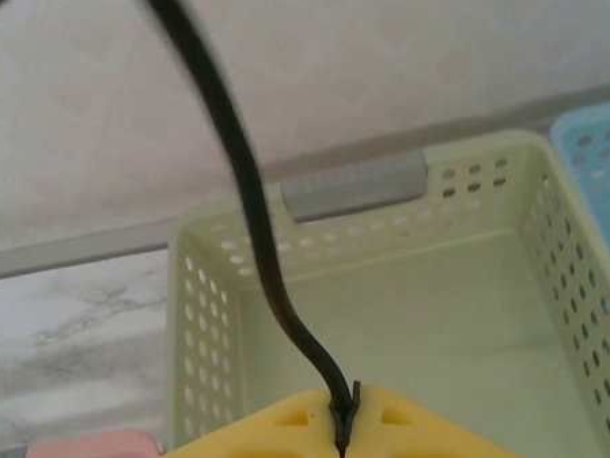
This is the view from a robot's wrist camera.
Estimate, in the real 3D scene, the distance from pixel (313, 117) to pixel (436, 200). I need it in centimetres. It comes to 9.6cm.
What's the camera's distance to pixel (436, 200)? I need it in centimetres. About 30.5cm from the camera.
Find the depth of pixel (53, 328). I need it in centimetres. It's about 37.8cm away.
depth of pixel (313, 117)
I need it in centimetres. About 34.2cm.
camera to pixel (417, 337) distance pls
I need it in centimetres. It's 31.3cm away.
Could you estimate how far pixel (140, 315) is from the camera? I need it in centimetres. The depth is 36.8cm.
depth from camera for pixel (417, 156)
I need it in centimetres. 28.6cm or so.
Estimate the distance between the camera and pixel (563, 200). I need it in centimetres. The depth is 25.6cm.
